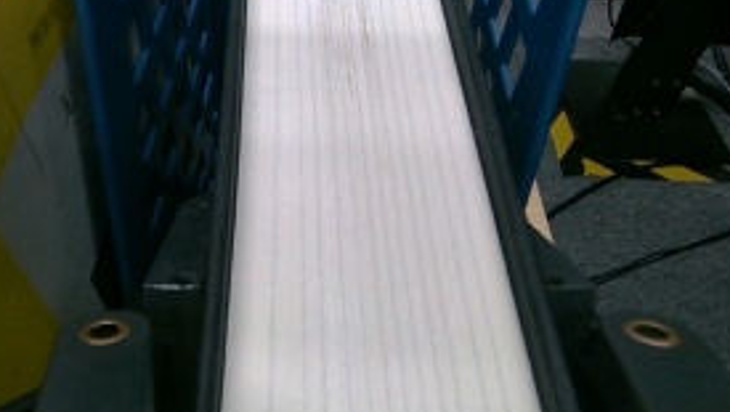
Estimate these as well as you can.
Question: The spot at (609, 221) — depth?
Answer: around 1139 mm

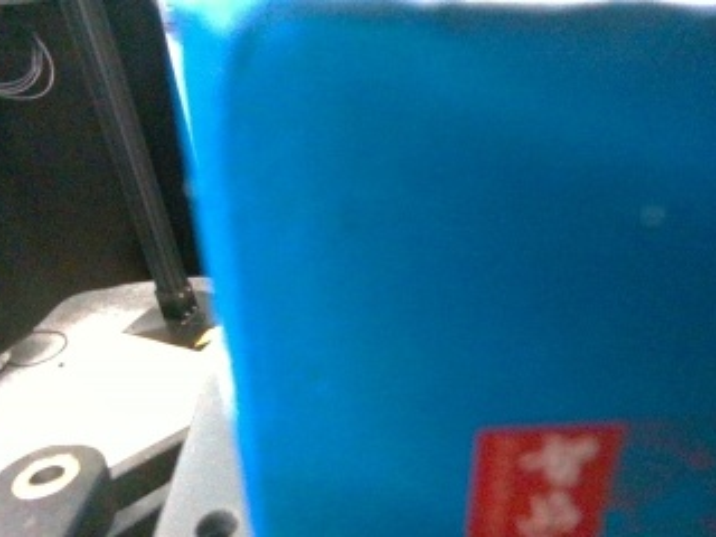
Question: The spot at (68, 157) — depth?
Answer: around 1488 mm

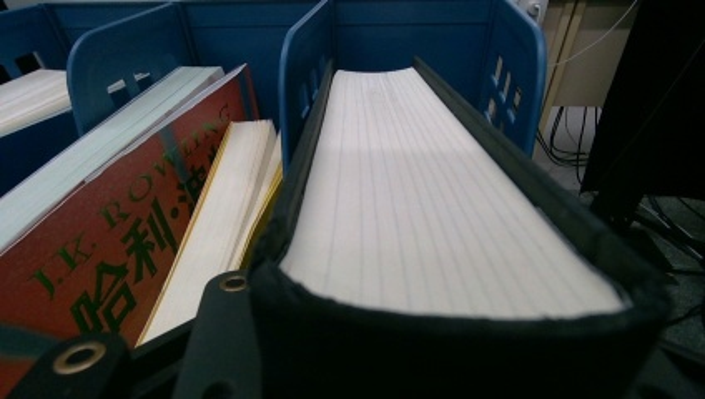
Question: The spot at (110, 88) — depth?
Answer: around 153 mm

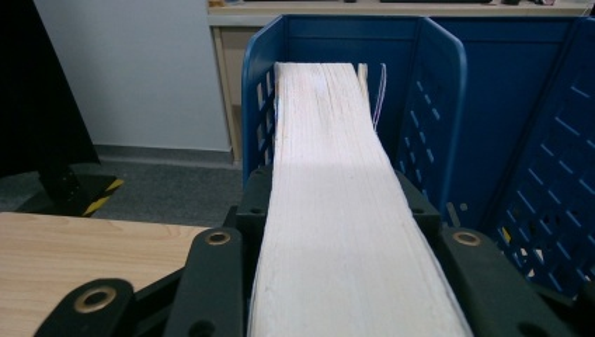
Question: The book @ (337, 211) — depth?
Answer: around 79 mm

